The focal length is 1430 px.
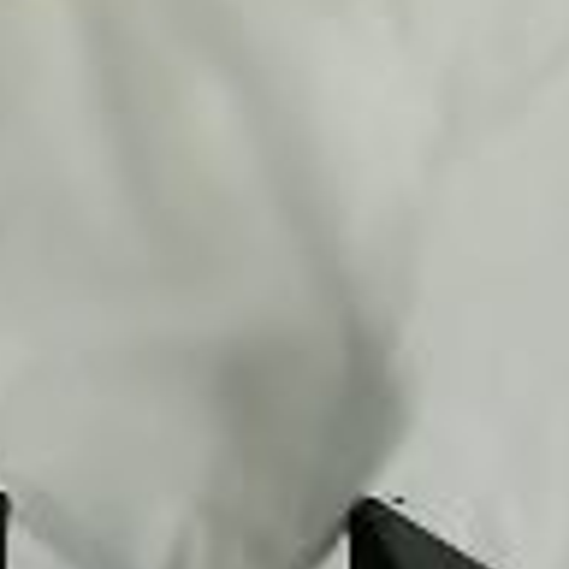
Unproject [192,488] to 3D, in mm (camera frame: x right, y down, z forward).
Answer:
(-22, 48, 335)

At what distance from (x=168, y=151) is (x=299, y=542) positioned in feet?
0.39

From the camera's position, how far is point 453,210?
0.37 m

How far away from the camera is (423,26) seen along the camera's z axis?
0.34m

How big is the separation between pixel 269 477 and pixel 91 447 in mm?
59

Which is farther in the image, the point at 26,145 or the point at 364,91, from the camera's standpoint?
the point at 364,91

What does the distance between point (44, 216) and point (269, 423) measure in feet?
0.30

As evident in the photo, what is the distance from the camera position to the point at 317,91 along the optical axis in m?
0.33

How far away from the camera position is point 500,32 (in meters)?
0.36

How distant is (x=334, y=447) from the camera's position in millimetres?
366

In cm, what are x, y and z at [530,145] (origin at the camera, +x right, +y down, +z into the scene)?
(6.5, -3.7, 38.6)

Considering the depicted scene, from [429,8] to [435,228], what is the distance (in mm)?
57

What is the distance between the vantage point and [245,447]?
1.127ft

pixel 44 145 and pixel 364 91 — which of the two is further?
pixel 364 91

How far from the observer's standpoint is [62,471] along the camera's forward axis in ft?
1.00

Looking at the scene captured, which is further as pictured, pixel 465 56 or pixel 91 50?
pixel 465 56

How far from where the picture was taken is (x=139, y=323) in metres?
0.31

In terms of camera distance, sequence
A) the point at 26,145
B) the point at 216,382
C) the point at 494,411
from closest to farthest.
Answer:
the point at 26,145 < the point at 216,382 < the point at 494,411

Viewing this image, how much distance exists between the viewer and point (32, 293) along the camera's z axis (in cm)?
28.7

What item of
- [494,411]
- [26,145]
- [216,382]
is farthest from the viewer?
[494,411]

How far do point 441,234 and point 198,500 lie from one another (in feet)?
0.31

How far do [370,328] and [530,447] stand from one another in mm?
90

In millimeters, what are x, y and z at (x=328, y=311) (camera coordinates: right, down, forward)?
(11, 7, 350)
